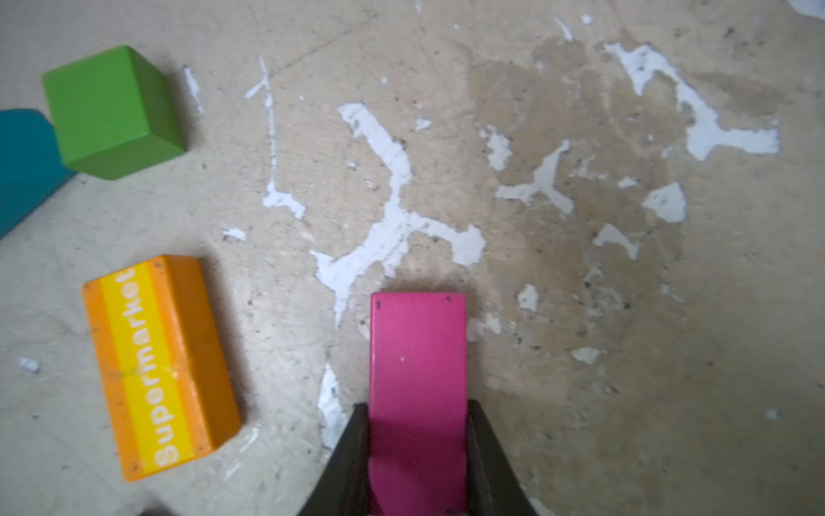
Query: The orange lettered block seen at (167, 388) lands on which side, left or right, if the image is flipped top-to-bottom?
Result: Left.
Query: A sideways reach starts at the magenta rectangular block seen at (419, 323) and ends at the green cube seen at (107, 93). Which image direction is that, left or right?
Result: Left.
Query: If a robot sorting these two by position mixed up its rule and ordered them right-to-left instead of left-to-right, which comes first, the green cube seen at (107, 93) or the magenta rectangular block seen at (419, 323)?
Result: The magenta rectangular block.
